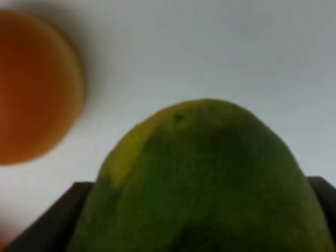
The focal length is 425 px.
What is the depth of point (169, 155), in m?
0.087
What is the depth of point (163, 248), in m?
0.077
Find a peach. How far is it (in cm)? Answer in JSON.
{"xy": [15, 87], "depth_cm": 16.6}
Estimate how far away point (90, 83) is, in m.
0.213
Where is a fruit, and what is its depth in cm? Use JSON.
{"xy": [202, 190], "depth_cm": 8.2}
